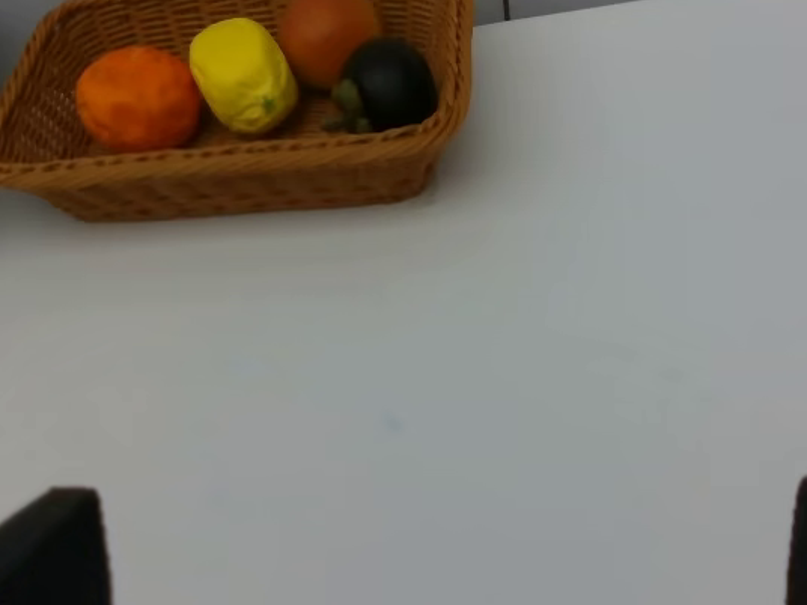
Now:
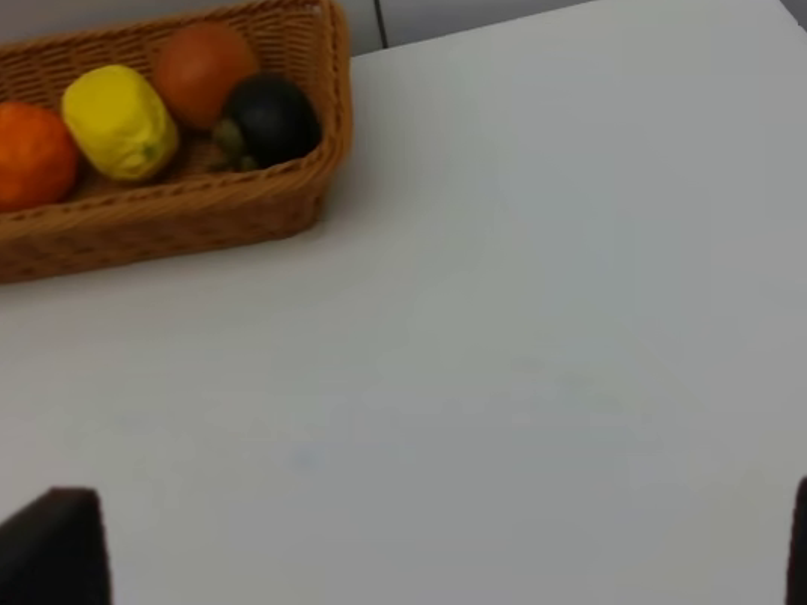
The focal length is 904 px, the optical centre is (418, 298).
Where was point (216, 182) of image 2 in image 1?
[331, 142]
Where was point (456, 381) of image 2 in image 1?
[552, 361]
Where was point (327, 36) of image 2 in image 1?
[453, 3]
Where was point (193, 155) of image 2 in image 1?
[310, 113]
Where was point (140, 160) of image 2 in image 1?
[260, 113]
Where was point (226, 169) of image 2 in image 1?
[342, 129]
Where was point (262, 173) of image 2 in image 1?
[378, 136]
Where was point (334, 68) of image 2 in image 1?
[457, 37]
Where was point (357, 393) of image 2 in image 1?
[451, 363]
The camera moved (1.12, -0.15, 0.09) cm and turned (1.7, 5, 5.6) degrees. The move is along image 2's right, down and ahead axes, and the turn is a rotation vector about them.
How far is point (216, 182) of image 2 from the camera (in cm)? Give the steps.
Match in image 1: (331, 142)
Lens distortion: small
Corrected for the turn = (331, 142) rotated by (-1.7, -5, -5.6) degrees = (237, 181)
Disparity in x = 237 − 216 = 21 px
Pixels from centre = 237 − 418 = -181 px
Depth = (focal length × move right − pixels from centre × move ahead) / disparity = (904 × 1.12 − (-181) × 0.09) / 21 = (1012.48 − (-16.29)) / 21 = 1028.77 / 21 = 49.0 cm
